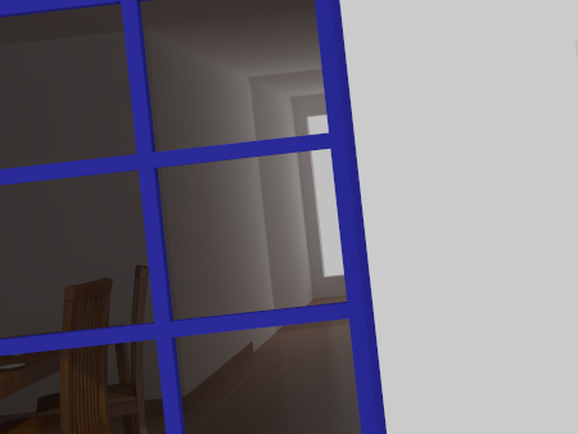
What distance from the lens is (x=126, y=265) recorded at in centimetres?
760

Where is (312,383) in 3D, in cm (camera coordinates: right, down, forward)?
(17, 115, 802)

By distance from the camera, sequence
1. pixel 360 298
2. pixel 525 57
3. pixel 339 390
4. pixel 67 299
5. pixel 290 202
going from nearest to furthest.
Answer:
pixel 525 57 < pixel 360 298 < pixel 67 299 < pixel 339 390 < pixel 290 202

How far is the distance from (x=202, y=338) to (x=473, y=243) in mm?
6188

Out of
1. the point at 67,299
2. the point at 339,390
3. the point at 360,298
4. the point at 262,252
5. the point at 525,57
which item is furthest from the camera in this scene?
the point at 262,252

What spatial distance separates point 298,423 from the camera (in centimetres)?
671

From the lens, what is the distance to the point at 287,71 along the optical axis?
36.0 ft

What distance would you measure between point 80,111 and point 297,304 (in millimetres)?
5628

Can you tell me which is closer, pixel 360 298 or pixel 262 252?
pixel 360 298

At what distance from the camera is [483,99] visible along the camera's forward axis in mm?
2117

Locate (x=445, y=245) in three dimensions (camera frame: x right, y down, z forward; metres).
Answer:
(0.29, 0.05, 2.14)

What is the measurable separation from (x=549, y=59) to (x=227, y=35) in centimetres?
623

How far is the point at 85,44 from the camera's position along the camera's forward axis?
759 cm

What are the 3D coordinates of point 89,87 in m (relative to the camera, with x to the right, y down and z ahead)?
(-1.29, -0.85, 7.59)

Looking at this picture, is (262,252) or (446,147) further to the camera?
(262,252)

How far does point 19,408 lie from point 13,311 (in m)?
0.63

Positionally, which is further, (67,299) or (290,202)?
(290,202)

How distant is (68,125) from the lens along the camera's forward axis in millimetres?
7621

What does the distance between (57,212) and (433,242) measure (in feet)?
19.0

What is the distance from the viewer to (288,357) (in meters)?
9.42

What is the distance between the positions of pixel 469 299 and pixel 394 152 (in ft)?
1.02

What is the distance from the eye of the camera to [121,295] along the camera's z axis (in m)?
7.61

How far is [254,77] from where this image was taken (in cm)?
1128
